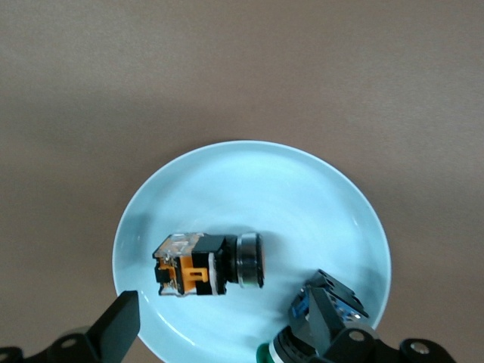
left/right shift for the light blue plate at (249, 169) ... right by 14 mm
approach-axis distance from fingertips to the green-capped blue switch at (299, 305) ... 32 mm
the orange switch at (206, 265) from fingertips, gripper axes ... left by 12 mm, up by 14 mm, forward by 11 mm
required lateral move for the green-capped blue switch at (299, 305) ... right
Vertical fingertip aim correction toward the green-capped blue switch at (299, 305) (wrist cam) ... down
forward gap from the fingertips along the tool axis to the light blue plate at (249, 169) ... 37 mm
